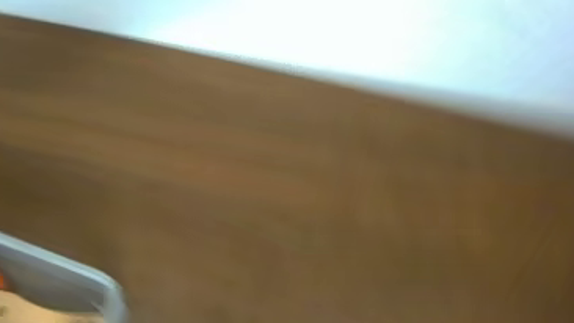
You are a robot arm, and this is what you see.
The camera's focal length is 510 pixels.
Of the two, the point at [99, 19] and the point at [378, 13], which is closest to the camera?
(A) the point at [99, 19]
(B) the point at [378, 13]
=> (B) the point at [378, 13]
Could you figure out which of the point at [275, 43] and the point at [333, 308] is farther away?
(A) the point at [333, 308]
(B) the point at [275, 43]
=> (B) the point at [275, 43]
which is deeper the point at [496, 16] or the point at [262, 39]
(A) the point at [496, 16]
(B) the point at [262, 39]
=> (B) the point at [262, 39]
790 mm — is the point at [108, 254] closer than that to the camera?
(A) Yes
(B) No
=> (A) Yes
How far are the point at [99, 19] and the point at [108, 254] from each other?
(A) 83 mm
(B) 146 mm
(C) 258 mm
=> (C) 258 mm
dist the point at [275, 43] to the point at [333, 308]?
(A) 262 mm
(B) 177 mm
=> (A) 262 mm
